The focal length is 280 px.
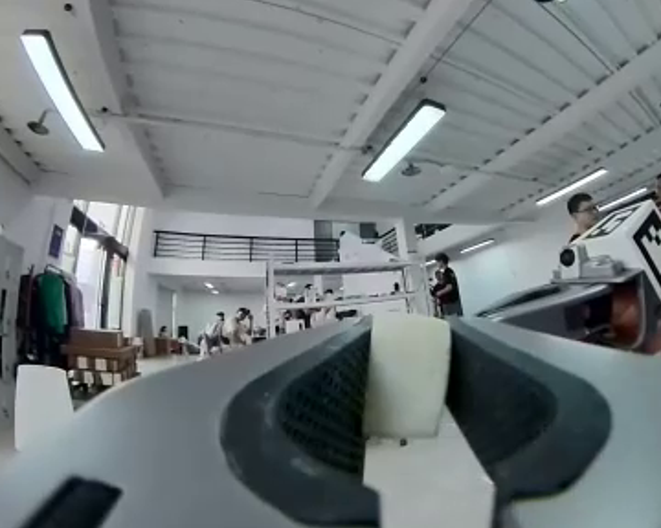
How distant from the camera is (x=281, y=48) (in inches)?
58.25

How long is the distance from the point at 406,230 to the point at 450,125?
188.7 centimetres

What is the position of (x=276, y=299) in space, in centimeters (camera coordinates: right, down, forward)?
(-58.1, 39.0, 315.1)

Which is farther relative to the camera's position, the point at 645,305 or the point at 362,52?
the point at 362,52

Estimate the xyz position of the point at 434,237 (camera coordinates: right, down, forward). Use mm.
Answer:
(1803, -421, 4664)

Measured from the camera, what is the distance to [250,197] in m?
3.752

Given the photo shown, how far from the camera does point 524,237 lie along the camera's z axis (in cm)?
425.0

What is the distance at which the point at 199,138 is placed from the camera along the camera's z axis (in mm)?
2462

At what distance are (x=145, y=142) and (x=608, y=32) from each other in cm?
416.4

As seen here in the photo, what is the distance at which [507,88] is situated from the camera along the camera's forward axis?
1697 millimetres

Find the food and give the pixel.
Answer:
(408,374)

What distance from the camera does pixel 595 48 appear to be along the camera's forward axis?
1076 millimetres

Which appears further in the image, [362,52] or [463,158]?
[463,158]

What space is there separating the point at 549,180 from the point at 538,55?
300.4cm

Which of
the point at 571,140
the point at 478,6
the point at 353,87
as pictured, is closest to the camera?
the point at 478,6

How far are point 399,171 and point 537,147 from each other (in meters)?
1.712

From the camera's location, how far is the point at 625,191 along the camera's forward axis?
3.293m

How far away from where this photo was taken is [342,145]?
2530mm
